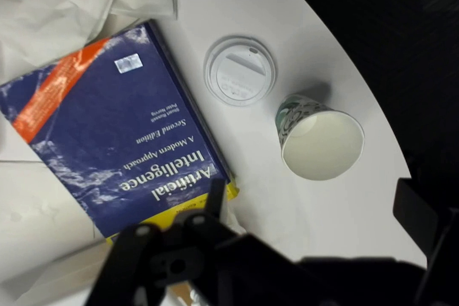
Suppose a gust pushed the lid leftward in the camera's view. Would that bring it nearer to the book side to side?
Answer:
Yes
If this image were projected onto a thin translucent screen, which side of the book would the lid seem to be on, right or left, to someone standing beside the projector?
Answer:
Right
